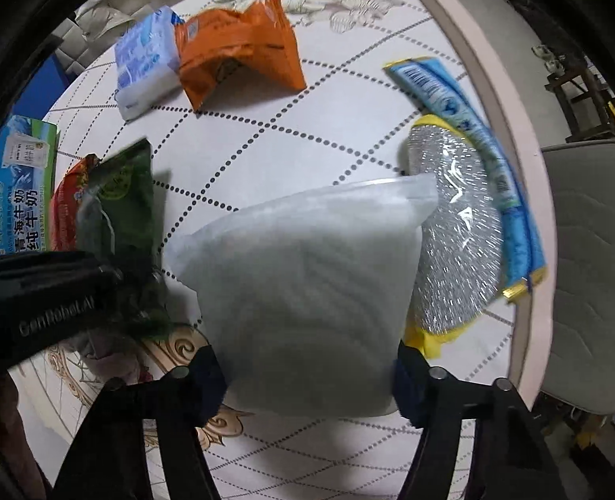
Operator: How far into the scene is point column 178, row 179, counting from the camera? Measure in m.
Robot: about 0.175 meters
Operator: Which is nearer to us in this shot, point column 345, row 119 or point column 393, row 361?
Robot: point column 393, row 361
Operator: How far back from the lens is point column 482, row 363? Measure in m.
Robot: about 0.142 meters
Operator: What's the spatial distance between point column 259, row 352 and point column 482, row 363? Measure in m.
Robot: about 0.176 meters
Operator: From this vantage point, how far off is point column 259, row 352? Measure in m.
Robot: about 0.092 meters
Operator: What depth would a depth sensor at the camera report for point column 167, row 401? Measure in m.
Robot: about 0.059 meters
